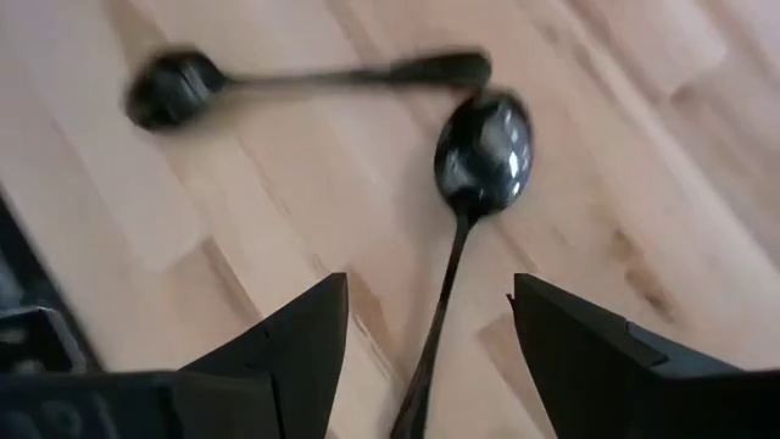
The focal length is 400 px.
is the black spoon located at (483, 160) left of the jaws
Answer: no
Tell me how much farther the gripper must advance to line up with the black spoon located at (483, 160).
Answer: approx. 7.9 cm
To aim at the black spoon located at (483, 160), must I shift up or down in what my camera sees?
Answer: up
